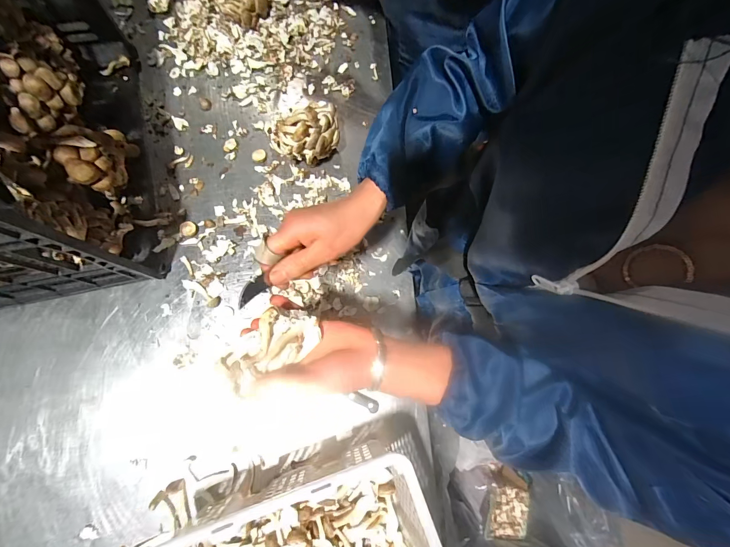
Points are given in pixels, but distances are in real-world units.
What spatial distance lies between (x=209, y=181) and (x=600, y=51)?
638mm

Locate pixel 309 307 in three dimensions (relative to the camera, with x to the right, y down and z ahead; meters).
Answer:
(-0.100, 0.062, 0.610)

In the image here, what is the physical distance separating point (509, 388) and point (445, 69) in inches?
12.71

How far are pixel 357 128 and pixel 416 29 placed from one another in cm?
22.7

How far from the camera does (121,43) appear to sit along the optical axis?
2.211 feet

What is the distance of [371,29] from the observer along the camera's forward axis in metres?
0.756

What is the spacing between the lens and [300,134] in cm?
57.3

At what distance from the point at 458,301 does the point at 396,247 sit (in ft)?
0.796

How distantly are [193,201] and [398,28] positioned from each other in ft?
1.785

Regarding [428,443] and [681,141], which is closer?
[681,141]

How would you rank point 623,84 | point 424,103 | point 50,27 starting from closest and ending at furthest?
point 623,84 → point 424,103 → point 50,27

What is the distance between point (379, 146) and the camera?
1.109 feet

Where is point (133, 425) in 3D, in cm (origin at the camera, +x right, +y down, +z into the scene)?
(-38.9, 25.6, 57.2)

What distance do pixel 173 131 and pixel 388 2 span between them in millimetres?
497

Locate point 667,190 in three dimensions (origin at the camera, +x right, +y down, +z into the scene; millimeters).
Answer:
(146, -40, 164)

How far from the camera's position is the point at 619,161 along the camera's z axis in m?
0.193

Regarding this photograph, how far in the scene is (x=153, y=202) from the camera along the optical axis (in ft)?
2.099

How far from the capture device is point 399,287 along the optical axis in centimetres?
65.5

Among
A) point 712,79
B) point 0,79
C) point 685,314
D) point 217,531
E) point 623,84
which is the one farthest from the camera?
point 0,79

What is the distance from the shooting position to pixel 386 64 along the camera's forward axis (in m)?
0.740

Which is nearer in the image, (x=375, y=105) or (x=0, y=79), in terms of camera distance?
(x=0, y=79)

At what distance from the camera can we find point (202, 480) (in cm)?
55.1

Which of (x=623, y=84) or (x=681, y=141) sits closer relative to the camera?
(x=681, y=141)
